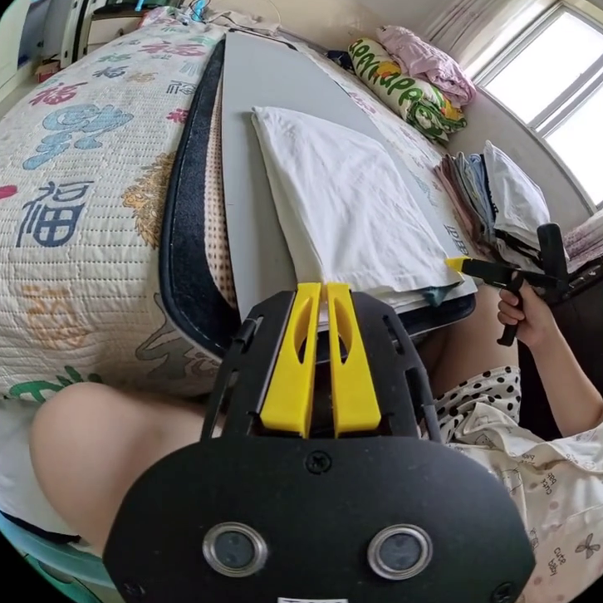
* **point (205,216) distance to camera:** 33cm.
* **point (149,313) distance to camera:** 30cm.
* **point (237,169) distance to camera:** 39cm.
* **point (462,296) distance to camera:** 57cm.
* **point (457,441) distance to camera:** 48cm.
